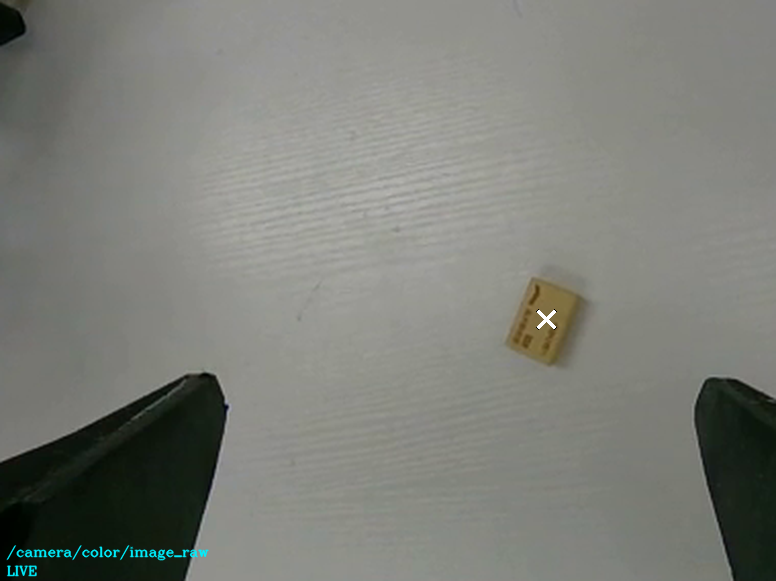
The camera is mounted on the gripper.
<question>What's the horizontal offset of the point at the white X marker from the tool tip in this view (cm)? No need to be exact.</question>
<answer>right by 4</answer>
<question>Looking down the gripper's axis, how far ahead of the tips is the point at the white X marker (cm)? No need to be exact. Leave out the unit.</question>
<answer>13</answer>
